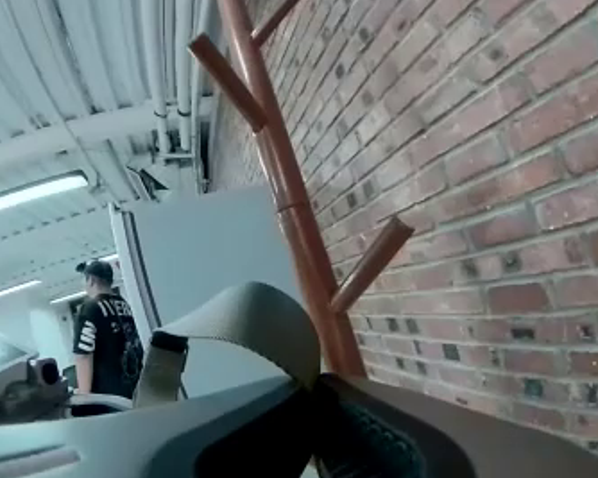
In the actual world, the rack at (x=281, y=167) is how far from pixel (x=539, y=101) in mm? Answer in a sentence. The Euclidean distance from the rack at (x=281, y=167) to pixel (x=539, y=101) measures 348 millimetres.
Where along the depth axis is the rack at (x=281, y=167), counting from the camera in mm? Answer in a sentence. The distance between the lens and the rack at (x=281, y=167) is 225 millimetres.
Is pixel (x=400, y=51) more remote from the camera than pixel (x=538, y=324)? Yes
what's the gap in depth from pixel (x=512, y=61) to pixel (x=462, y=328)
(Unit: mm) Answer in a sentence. The extra depth of pixel (x=462, y=328) over pixel (x=512, y=61) is 196 millimetres.
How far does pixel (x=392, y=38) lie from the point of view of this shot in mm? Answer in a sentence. The camera is separated from pixel (x=392, y=38) by 435 millimetres.
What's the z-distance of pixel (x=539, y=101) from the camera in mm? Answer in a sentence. The distance from the camera to pixel (x=539, y=101) is 252 millimetres.
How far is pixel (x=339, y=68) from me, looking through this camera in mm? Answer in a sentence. Relative to the camera, pixel (x=339, y=68) sits at a depth of 601 millimetres.
